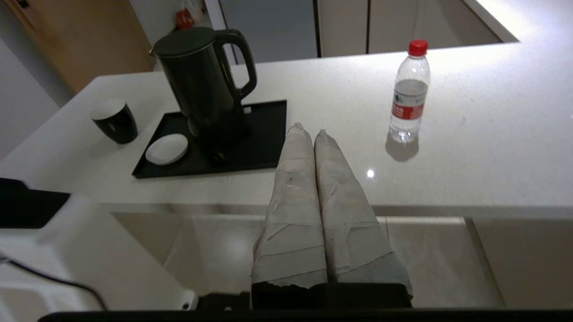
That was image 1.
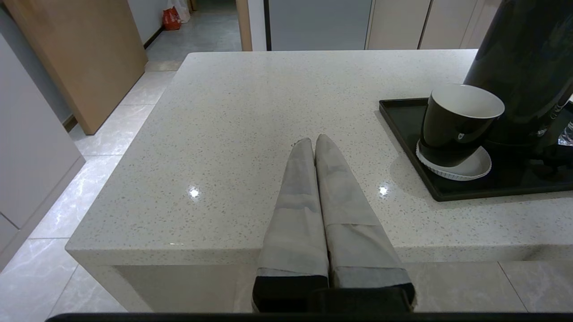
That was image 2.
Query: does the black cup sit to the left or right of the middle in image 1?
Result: Left.
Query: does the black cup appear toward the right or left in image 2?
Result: Right.
